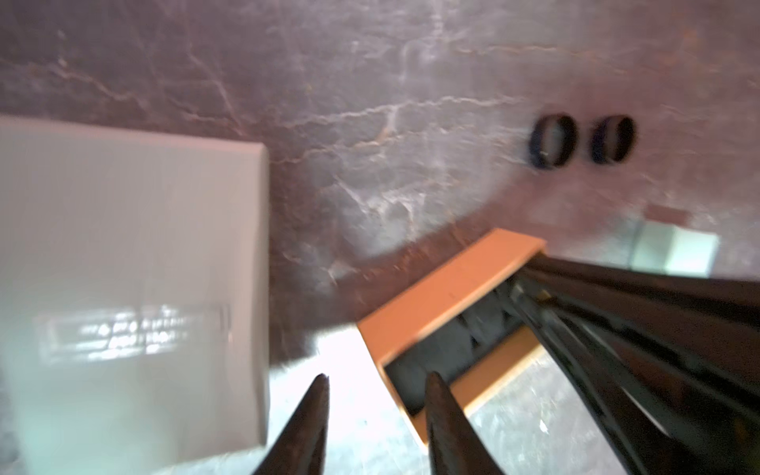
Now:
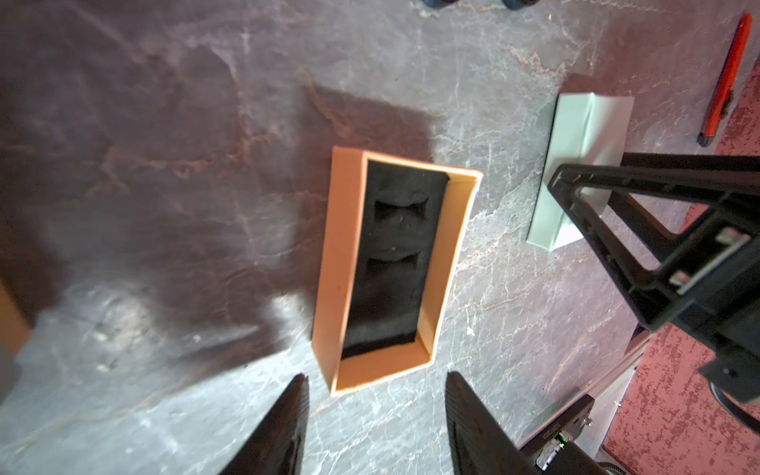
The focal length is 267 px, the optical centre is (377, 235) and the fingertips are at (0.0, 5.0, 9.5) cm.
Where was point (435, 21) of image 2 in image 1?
[541, 176]
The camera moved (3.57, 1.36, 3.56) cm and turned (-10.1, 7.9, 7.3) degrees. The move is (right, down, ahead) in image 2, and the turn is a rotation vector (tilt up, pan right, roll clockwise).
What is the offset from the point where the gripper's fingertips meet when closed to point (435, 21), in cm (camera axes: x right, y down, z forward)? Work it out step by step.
Match in image 1: (541, 176)
Lens distortion: small
Without the rotation = (541, 176) rotated by (10.1, -7.9, -7.3) degrees = (491, 112)
Parallax in y = 112 - 21 = 91 px
Pixels from centre = 112 - 235 = -123 px
Depth = (focal length * move down - pixels from centre * move ahead) / parallax = (267 * 1.36 - (-123) * 3.56) / 91 = (363.12 - (-437.88)) / 91 = 801 / 91 = 8.8 cm
Right of the camera ≈ 1.9 cm
Down from the camera ≈ -6.6 cm
From the fingertips = (right, down, depth) - fingertips = (1.9, -6.6, 8.8) - (0.0, 5.0, 9.5) = (1.9, -11.6, -0.7) cm
Between the fingers? no
